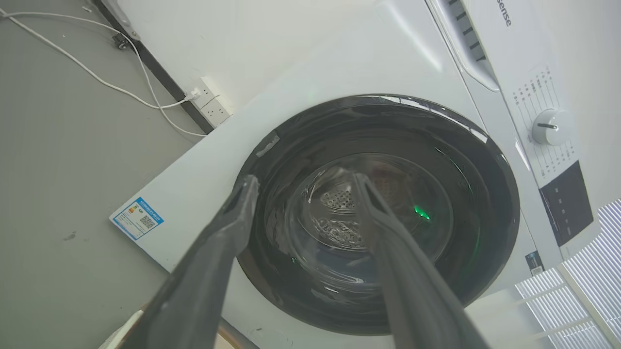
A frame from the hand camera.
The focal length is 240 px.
The surface at <436, 256> lies at roughly 17 in from the camera.
